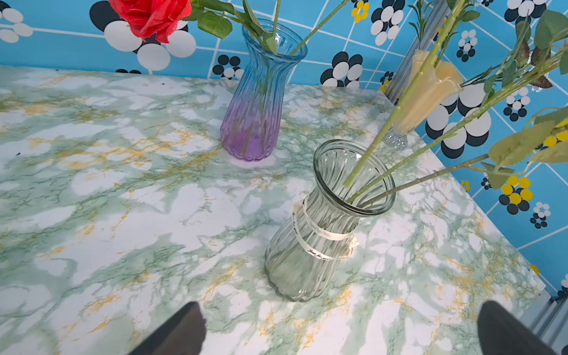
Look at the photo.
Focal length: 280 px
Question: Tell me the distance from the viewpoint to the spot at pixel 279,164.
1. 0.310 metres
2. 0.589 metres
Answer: 2. 0.589 metres

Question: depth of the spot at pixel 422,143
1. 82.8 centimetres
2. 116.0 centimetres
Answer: 1. 82.8 centimetres

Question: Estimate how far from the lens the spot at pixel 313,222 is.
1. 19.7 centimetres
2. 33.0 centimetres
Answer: 2. 33.0 centimetres

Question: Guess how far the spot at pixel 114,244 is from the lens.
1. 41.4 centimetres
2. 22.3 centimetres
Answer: 1. 41.4 centimetres

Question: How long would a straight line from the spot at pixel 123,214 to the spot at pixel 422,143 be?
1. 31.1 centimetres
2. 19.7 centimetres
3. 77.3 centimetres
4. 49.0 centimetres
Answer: 3. 77.3 centimetres

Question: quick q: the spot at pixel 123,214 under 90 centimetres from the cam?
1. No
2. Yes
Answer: 2. Yes

